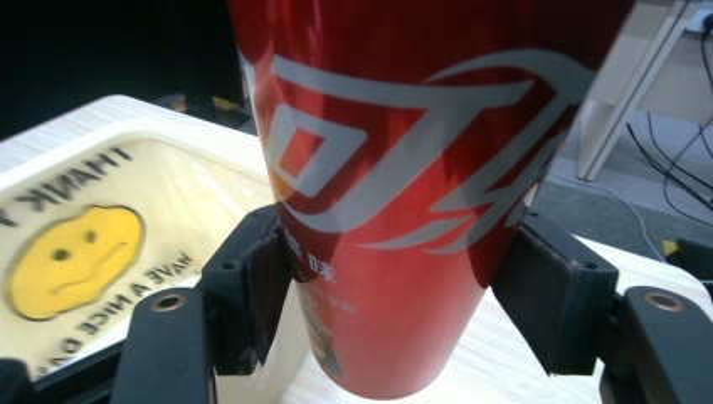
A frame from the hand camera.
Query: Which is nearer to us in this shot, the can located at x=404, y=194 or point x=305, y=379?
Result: The can located at x=404, y=194.
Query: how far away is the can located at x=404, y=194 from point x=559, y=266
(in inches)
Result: 1.6 in.
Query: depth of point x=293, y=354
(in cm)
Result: 24.8 cm.
